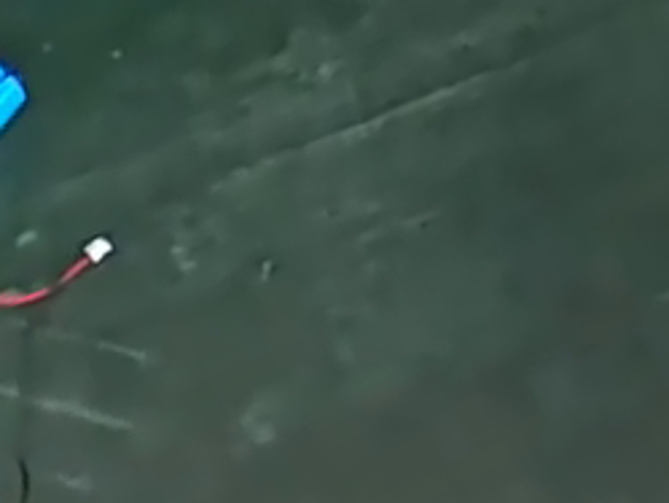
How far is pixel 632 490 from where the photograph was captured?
0.366 m

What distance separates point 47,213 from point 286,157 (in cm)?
6.3

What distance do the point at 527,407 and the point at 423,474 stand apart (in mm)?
31

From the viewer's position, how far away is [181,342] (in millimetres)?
365

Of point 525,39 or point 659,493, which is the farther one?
point 525,39

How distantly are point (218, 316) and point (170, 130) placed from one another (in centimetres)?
5.2

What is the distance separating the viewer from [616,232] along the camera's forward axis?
1.287ft

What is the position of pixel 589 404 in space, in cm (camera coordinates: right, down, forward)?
(5.9, 3.6, 37.4)

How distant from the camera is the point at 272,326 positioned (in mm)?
371

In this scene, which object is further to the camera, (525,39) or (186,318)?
(525,39)

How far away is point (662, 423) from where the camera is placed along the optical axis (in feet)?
1.226

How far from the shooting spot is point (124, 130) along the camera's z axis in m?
0.385

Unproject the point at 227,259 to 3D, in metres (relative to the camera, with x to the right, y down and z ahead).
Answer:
(-0.027, 0.002, 0.376)

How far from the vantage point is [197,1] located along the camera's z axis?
0.404 meters

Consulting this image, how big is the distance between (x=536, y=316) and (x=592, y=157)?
4.6cm

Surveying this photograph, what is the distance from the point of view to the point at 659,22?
1.375 feet

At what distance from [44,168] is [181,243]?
0.040 m

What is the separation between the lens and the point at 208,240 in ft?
1.236

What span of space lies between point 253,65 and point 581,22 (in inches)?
3.46

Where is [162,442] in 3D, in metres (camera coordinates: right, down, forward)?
(-0.040, 0.045, 0.355)
